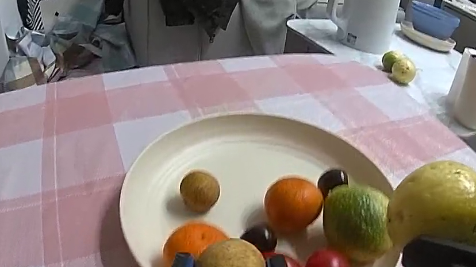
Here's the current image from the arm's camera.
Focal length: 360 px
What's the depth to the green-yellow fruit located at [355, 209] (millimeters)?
approximately 237 mm
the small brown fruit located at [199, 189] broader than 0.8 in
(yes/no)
yes
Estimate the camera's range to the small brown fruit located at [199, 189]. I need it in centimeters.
approximately 27.2 cm
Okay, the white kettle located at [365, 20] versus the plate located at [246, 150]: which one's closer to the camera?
the plate
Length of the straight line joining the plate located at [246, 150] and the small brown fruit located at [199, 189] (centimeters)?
approximately 9.0 cm
